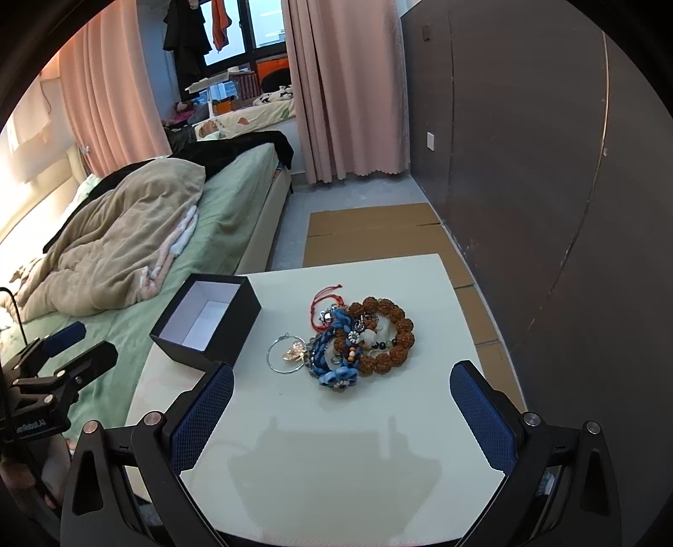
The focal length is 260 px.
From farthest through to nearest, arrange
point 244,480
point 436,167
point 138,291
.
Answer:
point 436,167
point 138,291
point 244,480

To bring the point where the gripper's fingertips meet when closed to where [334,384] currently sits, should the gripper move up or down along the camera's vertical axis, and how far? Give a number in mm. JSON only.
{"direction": "down", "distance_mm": 53}

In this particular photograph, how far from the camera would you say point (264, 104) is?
52.35 inches

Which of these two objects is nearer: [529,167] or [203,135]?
[529,167]

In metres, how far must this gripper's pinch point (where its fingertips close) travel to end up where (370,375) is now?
0.141

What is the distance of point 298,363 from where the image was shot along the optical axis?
0.280m

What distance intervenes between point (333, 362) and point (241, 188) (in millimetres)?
723

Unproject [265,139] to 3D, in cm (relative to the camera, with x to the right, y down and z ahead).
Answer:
(-38.4, -77.3, 113.1)

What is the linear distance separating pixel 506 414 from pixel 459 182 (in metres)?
1.077

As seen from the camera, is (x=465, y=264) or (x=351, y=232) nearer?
(x=465, y=264)

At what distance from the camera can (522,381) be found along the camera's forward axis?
1.915 ft

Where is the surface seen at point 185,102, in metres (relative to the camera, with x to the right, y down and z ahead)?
(-1.495, -1.810, 1.673)

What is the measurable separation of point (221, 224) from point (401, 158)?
1.330 meters

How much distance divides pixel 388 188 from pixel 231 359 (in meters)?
1.519

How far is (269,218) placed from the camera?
1040mm

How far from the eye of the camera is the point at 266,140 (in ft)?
3.723

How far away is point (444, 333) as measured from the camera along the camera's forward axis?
275mm

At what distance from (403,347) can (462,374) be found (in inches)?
6.33

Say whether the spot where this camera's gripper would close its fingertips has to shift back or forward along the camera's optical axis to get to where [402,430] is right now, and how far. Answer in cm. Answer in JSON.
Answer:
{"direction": "forward", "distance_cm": 8.1}

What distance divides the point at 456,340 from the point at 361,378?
0.114 metres

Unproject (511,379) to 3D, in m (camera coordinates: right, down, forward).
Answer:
(0.505, 0.264, 0.612)

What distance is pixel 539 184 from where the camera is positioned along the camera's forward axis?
0.450m

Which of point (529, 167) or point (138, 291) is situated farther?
point (529, 167)

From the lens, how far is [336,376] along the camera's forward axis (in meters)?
0.228

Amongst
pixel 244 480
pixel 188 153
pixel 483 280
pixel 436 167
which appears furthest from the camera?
pixel 436 167

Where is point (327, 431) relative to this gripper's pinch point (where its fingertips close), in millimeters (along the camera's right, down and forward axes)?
(-13, 99, 91)

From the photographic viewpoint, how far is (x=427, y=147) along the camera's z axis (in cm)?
120.4
